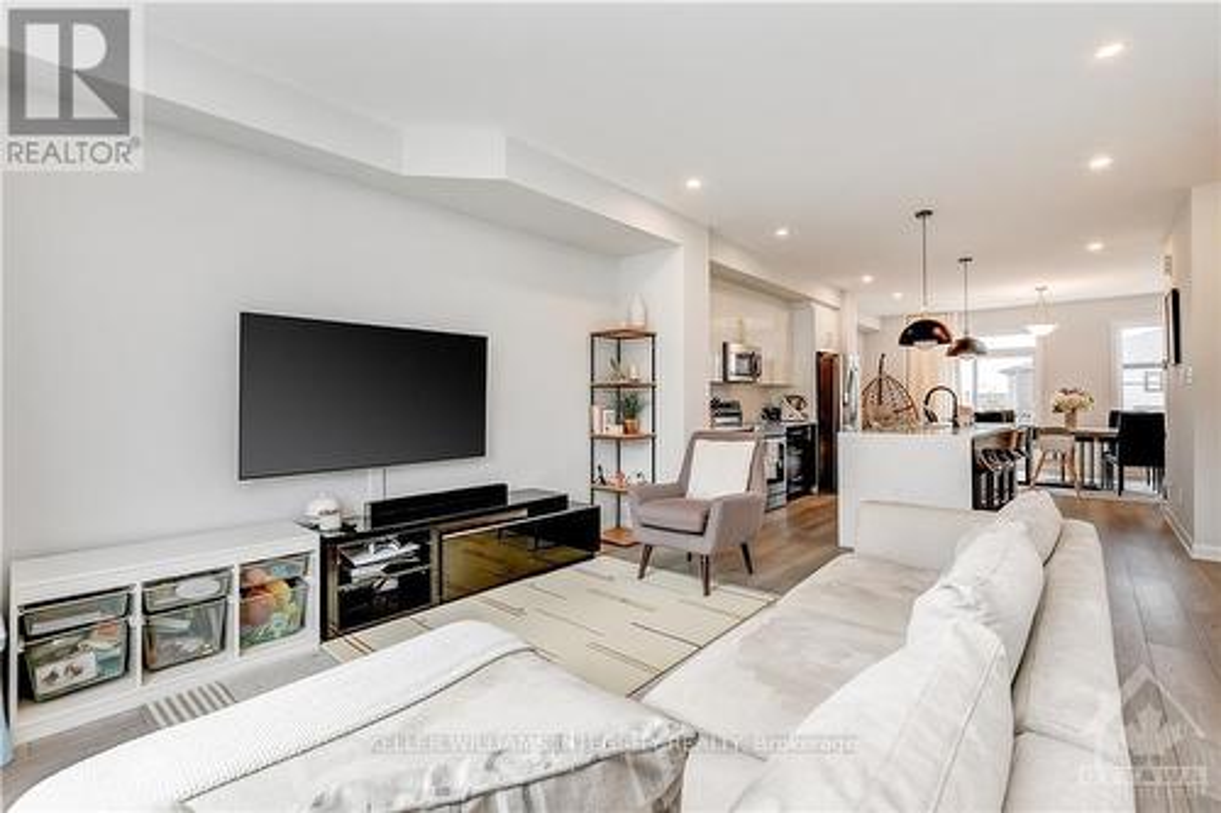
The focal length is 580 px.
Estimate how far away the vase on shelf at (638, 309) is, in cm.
461.3
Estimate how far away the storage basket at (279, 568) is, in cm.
259.7
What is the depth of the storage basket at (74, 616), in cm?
210.4
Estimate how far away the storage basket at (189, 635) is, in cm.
235.2
